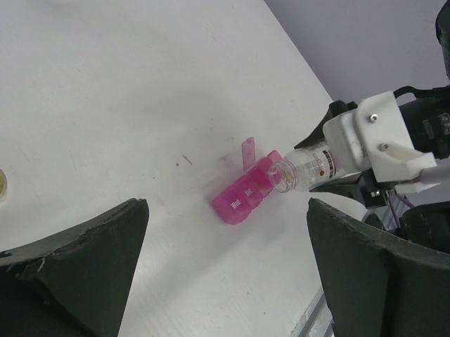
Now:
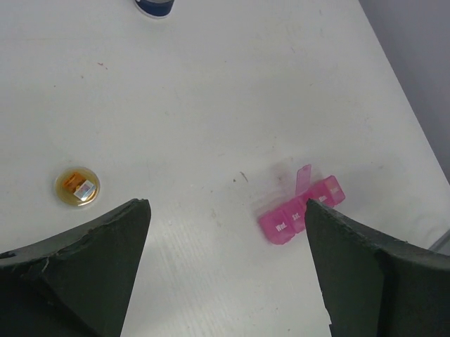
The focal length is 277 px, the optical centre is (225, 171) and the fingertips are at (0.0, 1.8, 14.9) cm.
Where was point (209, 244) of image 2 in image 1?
[162, 235]
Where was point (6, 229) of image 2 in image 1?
out of view
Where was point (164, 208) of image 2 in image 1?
[99, 202]
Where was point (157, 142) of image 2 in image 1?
[80, 130]
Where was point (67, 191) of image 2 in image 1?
out of view
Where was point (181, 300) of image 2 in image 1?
[138, 306]
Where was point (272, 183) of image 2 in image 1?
[218, 163]
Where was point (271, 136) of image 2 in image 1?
[208, 118]
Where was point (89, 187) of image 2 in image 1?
out of view
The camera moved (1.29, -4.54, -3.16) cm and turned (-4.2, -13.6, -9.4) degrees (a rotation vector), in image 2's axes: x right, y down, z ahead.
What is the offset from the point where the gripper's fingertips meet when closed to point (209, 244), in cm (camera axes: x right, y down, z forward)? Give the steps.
In image 1: (162, 235)
Lens distortion: small
Without the rotation = (162, 235) rotated by (4.2, 13.6, 9.4) degrees = (221, 207)
Parallax in y = 207 - 244 = -37 px
Pixels from centre = 207 - 171 = 36 px
Depth = (focal length * move down - pixels from centre * move ahead) / parallax = (277 * (-4.54) - 36 * (-3.16)) / (-37) = (-1257.58 - (-113.76)) / (-37) = -1143.82 / (-37) = 30.9 cm
Right of the camera = (x - centre x) * depth / focal length = (209 - 225) * 30.9 / 277 = -1.8 cm
Down from the camera = (y - centre y) * depth / focal length = (244 - 171) * 30.9 / 277 = 8.1 cm
Offset = (right, down, depth) - fingertips = (-1.8, 8.1, 30.9) - (0.0, 1.8, 14.9) = (-1.8, 6.3, 16.0) cm
Is that point where the fingertips would close? no
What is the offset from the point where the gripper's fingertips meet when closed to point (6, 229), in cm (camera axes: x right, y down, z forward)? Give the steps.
In image 1: out of view, so can't triangulate
Depth by eye: about 23.4 cm
Right of the camera: about -18.8 cm
Down from the camera: about 5.0 cm
Offset = (right, down, depth) - fingertips = (-18.8, 5.0, 23.4) - (0.0, 1.8, 14.9) = (-18.8, 3.2, 8.5) cm
Is that point where the fingertips would close? no
